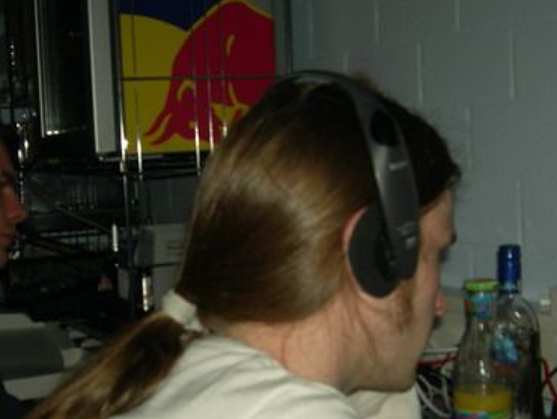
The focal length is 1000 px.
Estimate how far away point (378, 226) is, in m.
0.754
